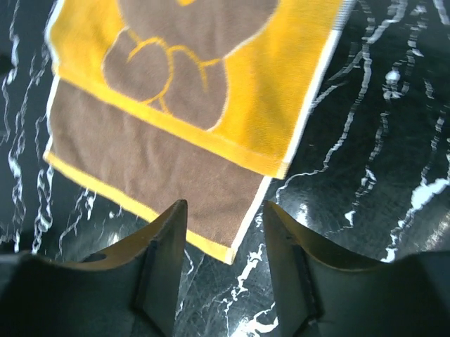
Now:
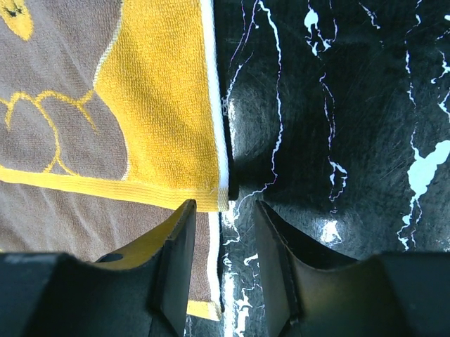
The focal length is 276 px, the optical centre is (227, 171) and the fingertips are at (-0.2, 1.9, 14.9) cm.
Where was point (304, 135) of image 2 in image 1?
[356, 146]
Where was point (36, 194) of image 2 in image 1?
[117, 117]
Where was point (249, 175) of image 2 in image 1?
[306, 160]
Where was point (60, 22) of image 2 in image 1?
[224, 5]
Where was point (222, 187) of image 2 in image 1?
[286, 161]
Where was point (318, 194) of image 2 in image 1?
[349, 189]
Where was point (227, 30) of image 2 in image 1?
[335, 61]
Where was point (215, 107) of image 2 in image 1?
[305, 106]
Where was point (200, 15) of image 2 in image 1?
[324, 44]
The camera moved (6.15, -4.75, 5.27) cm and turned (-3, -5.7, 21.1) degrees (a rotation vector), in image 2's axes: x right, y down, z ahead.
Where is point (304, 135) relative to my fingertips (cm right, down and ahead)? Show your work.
Match in image 1: (356, 146)
Lens distortion: small
Corrected for the turn = (356, 146) rotated by (3, 5.7, -21.1) degrees = (370, 77)
Disparity in x = 370 − 304 = 66 px
Pixels from centre = 370 − 227 = 143 px
Depth = (focal length × move right − pixels from centre × move ahead) / disparity = (276 × 6.15 − 143 × 5.27) / 66 = (1697.4 − 753.61) / 66 = 943.79 / 66 = 14.3 cm
Right of the camera = (x − centre x) × depth / focal length = (304 − 227) × 14.3 / 276 = 4.0 cm
Down from the camera = (y − centre y) × depth / focal length = (135 − 171) × 14.3 / 276 = -1.9 cm
From the fingertips = (right, down, depth) − fingertips = (4.0, -1.9, 14.3) − (-0.2, 1.9, 14.9) = (4.2, -3.8, -0.6) cm
Is that point where the fingertips would close? no
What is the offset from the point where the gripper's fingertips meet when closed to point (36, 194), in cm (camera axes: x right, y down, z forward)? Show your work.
Match in image 1: (117, 117)
Lens distortion: small
Corrected for the turn = (117, 117) rotated by (3, 5.7, -21.1) degrees = (132, 142)
Disparity in x = 132 − 36 = 96 px
Pixels from centre = 132 − 227 = -95 px
Depth = (focal length × move right − pixels from centre × move ahead) / disparity = (276 × 6.15 − (-95) × 5.27) / 96 = (1697.4 − (-500.65)) / 96 = 2198.05 / 96 = 22.9 cm
Right of the camera ≈ -16.1 cm
Down from the camera ≈ 1.9 cm
From the fingertips = (right, down, depth) − fingertips = (-16.1, 1.9, 22.9) − (-0.2, 1.9, 14.9) = (-15.9, 0.0, 8.0) cm
Is that point where the fingertips would close? no
